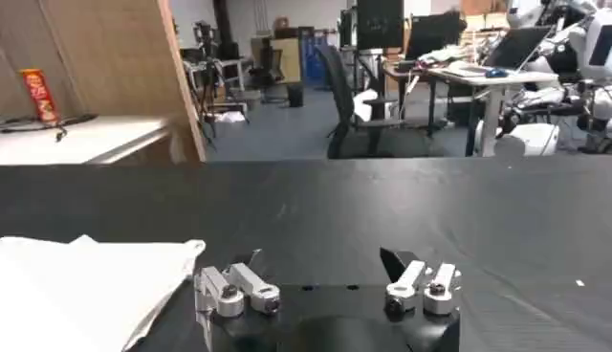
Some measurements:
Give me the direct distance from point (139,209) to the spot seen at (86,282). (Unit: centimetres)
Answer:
17.5 centimetres.
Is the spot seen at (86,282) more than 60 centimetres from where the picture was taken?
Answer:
No.
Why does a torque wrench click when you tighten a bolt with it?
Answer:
It clicks to signal that the set torque has been reached, so you know to stop tightening.
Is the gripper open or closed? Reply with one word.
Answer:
Open
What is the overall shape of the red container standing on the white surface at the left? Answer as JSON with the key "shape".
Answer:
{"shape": "cylinder"}
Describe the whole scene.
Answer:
A two-fingered gripper hangs over a black tabletop, with a piece of white material lying at the left. Behind the table is a cluttered workspace with a grey-blue floor, an office chair, desks and screens. White robotic-looking equipment stands at the right, and a red container sits on a white surface at the left.
